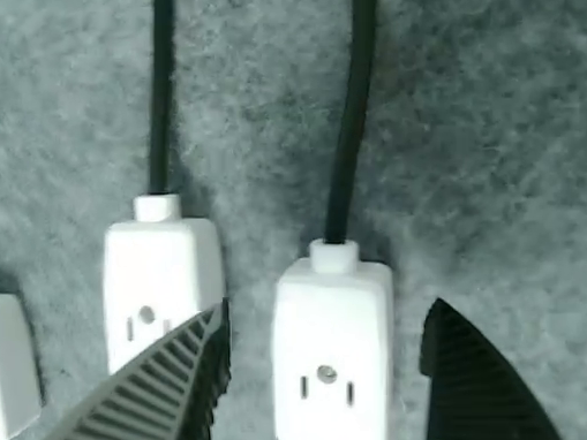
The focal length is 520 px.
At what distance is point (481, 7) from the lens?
0.382 ft

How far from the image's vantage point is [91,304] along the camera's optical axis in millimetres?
177

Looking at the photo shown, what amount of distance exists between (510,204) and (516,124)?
0.062 feet

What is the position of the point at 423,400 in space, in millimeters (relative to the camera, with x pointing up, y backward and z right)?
(-51, -148, 36)

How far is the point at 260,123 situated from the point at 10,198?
0.09 meters

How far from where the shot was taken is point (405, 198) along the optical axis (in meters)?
0.13

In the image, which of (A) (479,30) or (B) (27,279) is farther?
(B) (27,279)

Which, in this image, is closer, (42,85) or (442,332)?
(442,332)

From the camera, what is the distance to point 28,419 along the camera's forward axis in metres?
0.19

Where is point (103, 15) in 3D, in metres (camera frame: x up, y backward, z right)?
(0.057, -0.146, -0.053)

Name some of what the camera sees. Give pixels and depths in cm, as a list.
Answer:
- socket (333,379): 13.0 cm

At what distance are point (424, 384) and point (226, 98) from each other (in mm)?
95

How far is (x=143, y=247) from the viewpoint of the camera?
14.3 centimetres

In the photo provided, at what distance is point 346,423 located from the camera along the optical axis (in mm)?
130

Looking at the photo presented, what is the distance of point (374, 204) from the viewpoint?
0.441 ft

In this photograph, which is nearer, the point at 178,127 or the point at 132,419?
the point at 132,419

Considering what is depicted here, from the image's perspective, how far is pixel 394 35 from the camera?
12.2cm

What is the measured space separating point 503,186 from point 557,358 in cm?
4.8
